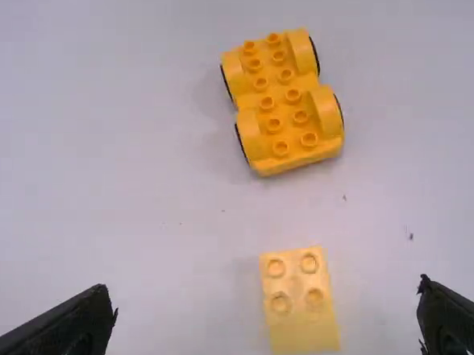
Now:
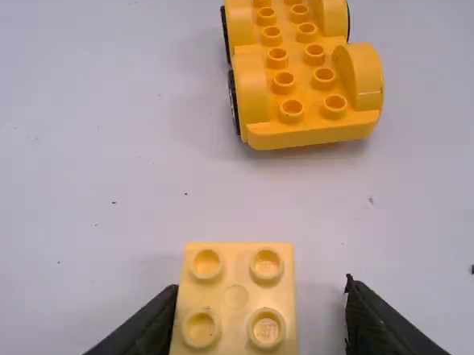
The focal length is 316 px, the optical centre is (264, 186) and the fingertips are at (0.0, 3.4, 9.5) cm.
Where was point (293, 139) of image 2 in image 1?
[285, 166]
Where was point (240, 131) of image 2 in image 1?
[248, 162]
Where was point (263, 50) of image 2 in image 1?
[255, 101]
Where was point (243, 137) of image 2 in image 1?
[251, 167]
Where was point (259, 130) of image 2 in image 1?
[262, 165]
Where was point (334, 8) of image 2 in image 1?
[303, 53]
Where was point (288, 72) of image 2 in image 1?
[276, 118]
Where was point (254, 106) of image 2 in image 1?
[255, 151]
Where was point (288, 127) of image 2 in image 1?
[280, 160]
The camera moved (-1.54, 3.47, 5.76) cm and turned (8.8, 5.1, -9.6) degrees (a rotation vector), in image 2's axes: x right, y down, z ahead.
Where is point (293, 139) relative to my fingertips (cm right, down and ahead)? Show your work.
Match in image 1: (285, 166)
Lens distortion: small
With the camera's turn undone = (285, 166) rotated by (-8.8, -5.1, 9.6) degrees = (256, 216)
Parallax in y = 216 - 139 = 77 px
Pixels from centre = 216 - 186 = 30 px
Depth = (focal length * move down - pixels from centre * move ahead) / parallax = (316 * 3.47 - 30 * 5.76) / 77 = (1096.52 - 172.8) / 77 = 923.72 / 77 = 12.0 cm
Right of the camera = (x - centre x) * depth / focal length = (293 - 264) * 12.0 / 316 = 1.1 cm
Down from the camera = (y - centre y) * depth / focal length = (139 - 186) * 12.0 / 316 = -1.8 cm
Offset = (right, down, depth) - fingertips = (1.1, -1.8, 12.0) - (0.0, 3.4, 9.5) = (1.1, -5.2, 2.5) cm
Between the fingers? no
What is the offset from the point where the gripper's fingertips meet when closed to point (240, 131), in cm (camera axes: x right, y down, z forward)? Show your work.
Match in image 1: (248, 162)
Lens distortion: small
With the camera's turn undone = (248, 162) rotated by (-8.8, -5.1, 9.6) degrees = (220, 206)
Parallax in y = 206 - 131 = 75 px
Pixels from centre = 206 - 186 = 20 px
Depth = (focal length * move down - pixels from centre * move ahead) / parallax = (316 * 3.47 - 20 * 5.76) / 75 = (1096.52 - 115.2) / 75 = 981.32 / 75 = 13.1 cm
Right of the camera = (x - centre x) * depth / focal length = (240 - 264) * 13.1 / 316 = -1.0 cm
Down from the camera = (y - centre y) * depth / focal length = (131 - 186) * 13.1 / 316 = -2.3 cm
Offset = (right, down, depth) - fingertips = (-1.0, -2.3, 13.1) - (0.0, 3.4, 9.5) = (-1.0, -5.7, 3.6) cm
Between the fingers? no
